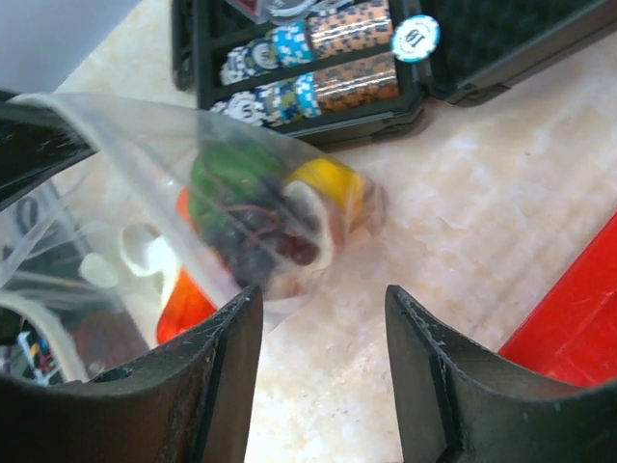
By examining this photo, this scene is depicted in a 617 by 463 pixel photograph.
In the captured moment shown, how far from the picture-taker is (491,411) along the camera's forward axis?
0.05 m

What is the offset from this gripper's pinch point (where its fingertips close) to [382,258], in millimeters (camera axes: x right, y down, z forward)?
(61, 3, 227)

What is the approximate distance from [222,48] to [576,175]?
0.34 metres

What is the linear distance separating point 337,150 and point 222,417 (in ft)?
1.12

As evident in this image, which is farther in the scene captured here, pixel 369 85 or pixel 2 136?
pixel 369 85

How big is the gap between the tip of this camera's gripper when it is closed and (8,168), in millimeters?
140

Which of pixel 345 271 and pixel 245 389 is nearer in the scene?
pixel 245 389

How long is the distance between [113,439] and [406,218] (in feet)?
1.13

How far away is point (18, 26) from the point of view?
532 millimetres

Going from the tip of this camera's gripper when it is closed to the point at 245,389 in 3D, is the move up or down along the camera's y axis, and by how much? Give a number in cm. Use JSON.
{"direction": "down", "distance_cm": 2.2}

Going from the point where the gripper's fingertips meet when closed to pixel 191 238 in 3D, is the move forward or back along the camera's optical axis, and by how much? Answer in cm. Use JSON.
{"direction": "forward", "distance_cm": 2.1}

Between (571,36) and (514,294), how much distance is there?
0.20m

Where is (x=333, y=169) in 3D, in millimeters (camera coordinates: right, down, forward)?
(19, -48, 321)

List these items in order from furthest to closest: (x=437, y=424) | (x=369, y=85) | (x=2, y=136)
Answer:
(x=369, y=85), (x=2, y=136), (x=437, y=424)

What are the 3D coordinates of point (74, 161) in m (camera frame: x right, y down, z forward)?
(-0.103, -0.031, 0.191)

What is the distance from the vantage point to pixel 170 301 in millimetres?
270

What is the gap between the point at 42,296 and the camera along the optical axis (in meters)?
0.23

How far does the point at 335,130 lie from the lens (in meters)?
0.36

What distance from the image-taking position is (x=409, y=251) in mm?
369

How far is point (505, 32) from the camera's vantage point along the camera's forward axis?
29.5 centimetres

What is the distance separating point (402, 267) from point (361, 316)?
58 mm

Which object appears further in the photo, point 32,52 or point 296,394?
point 32,52

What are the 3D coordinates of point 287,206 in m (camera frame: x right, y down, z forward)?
(-0.013, -0.016, 0.266)

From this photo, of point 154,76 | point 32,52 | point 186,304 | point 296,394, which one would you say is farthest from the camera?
point 32,52

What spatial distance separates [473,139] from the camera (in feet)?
1.20

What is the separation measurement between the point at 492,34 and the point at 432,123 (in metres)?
0.09

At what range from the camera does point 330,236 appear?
0.28 m
